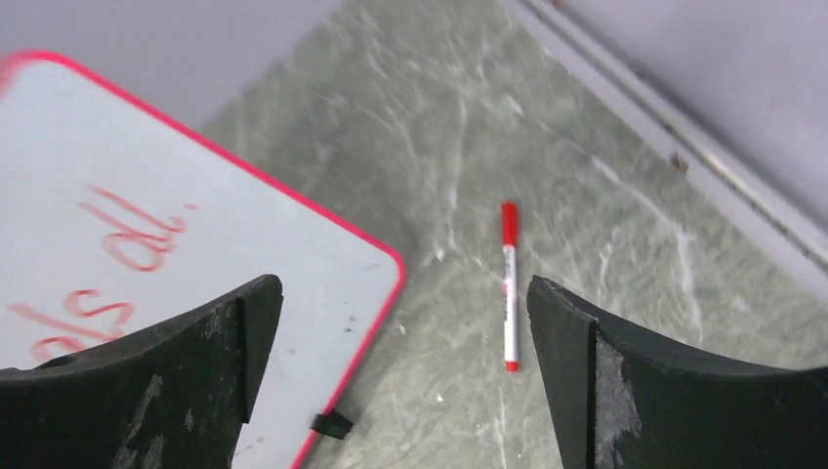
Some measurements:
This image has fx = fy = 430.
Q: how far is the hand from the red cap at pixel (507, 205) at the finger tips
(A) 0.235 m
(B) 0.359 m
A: A
